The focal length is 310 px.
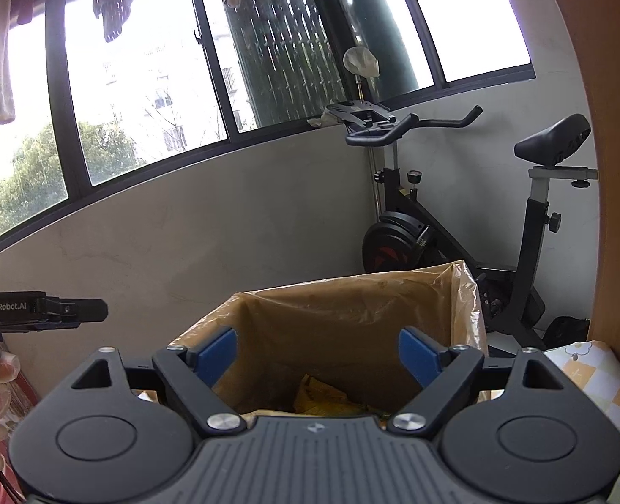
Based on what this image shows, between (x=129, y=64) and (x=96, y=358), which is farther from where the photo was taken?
(x=129, y=64)

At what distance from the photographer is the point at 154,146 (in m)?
1.221

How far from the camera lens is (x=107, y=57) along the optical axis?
102.8 centimetres

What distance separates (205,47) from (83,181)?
83.5 centimetres

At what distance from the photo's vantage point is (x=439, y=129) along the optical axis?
115.6 cm

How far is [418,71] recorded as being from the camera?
4.200ft

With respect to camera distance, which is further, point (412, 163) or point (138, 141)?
point (412, 163)

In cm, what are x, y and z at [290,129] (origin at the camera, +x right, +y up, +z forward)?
(-9.8, 59.5, 145.0)

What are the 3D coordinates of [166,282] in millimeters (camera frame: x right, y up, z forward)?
(-567, -120, 1153)

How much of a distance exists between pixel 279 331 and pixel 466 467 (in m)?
0.381

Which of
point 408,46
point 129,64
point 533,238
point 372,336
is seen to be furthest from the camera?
point 408,46

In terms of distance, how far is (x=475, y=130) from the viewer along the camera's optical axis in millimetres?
1013

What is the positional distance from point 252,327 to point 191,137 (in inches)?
45.97

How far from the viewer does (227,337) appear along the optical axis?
0.119 metres

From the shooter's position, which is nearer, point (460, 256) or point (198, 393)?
point (198, 393)

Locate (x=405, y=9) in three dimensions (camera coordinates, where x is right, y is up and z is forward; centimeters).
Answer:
(45.9, 119.2, 116.1)

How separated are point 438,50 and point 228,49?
40.55 inches

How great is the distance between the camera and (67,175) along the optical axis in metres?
1.028

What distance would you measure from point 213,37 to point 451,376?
167.1 cm

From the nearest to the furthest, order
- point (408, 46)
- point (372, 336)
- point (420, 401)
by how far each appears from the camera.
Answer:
point (420, 401)
point (372, 336)
point (408, 46)

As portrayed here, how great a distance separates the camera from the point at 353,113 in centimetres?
111.7

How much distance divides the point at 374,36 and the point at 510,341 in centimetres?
160.7

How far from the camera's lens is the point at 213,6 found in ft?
4.066
